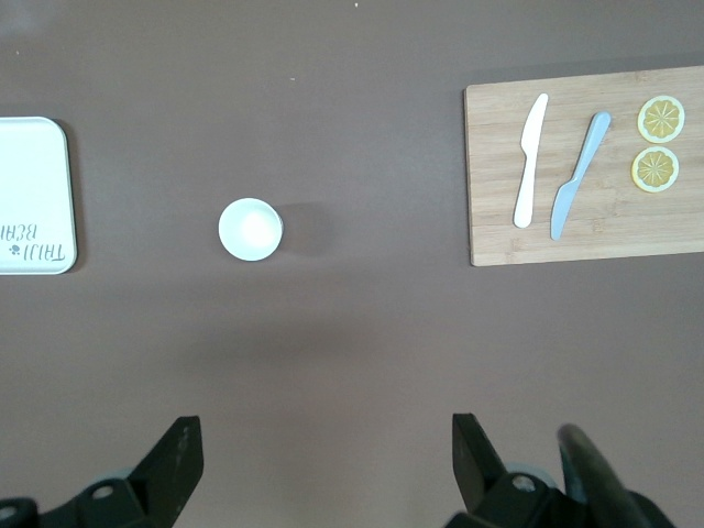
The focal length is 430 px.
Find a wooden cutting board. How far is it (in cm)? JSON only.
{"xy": [612, 209], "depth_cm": 56.2}
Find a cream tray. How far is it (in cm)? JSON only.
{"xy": [34, 195], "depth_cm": 60.5}
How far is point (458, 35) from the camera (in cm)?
55.7
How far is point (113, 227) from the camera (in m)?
0.609
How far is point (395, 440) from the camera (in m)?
0.624
